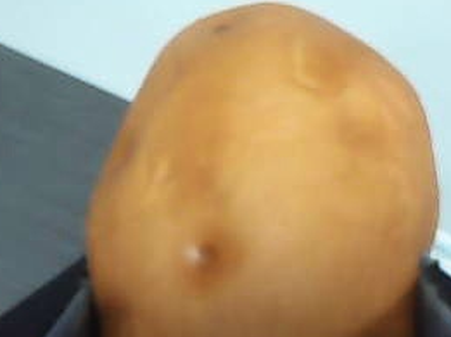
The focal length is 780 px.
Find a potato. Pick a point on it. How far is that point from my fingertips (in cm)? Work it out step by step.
Where the fingertips would meet: pixel (263, 277), depth: about 13.4 cm
Potato: pixel (263, 208), depth: about 10.4 cm
Ahead = object depth - fingertip depth = 10.4 - 13.4 = -3.0 cm
Right of the fingertips: about 0.0 cm
Down from the fingertips: about -1.5 cm
Total distance = sqrt(ahead^2 + right^2 + down^2) = sqrt((-3.0)^2 + 0.0^2 + (-1.5)^2) = 3.4 cm
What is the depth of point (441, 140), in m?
0.799
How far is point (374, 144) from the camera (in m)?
0.115
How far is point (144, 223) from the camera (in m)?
0.109
